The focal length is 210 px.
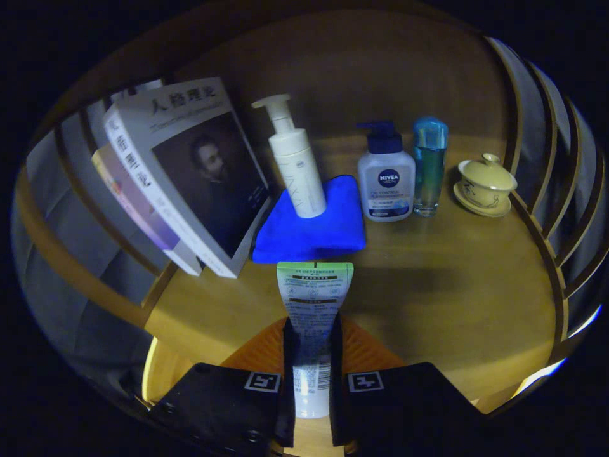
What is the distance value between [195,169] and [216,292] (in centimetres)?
16.5

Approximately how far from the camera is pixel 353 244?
8.50 inches

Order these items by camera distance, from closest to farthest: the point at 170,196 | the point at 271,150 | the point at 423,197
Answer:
the point at 170,196 < the point at 423,197 < the point at 271,150

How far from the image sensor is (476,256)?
16.6 centimetres

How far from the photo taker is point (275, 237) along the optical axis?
240mm

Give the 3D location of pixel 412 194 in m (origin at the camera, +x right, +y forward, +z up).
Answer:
(0.118, 0.205, 0.044)

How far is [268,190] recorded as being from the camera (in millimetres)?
328

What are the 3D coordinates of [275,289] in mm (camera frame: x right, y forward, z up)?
(-32, 213, -75)

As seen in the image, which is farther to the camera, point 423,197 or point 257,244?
point 257,244

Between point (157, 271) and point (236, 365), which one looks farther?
point (157, 271)

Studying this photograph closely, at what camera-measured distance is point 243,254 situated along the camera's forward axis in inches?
10.20

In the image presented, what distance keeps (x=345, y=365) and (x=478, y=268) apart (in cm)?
18.3

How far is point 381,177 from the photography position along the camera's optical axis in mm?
191

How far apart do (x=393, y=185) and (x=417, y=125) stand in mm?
77

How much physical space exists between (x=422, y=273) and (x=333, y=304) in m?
0.113

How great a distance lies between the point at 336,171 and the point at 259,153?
130mm

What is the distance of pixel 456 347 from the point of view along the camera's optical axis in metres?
0.110

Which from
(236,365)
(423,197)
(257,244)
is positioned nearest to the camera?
(236,365)

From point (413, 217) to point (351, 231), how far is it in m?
0.088

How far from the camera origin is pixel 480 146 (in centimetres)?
19.7

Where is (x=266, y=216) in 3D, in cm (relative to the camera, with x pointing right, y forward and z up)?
(-5.9, 31.3, 2.2)

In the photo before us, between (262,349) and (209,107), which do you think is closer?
(262,349)

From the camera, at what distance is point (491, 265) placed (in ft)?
0.492
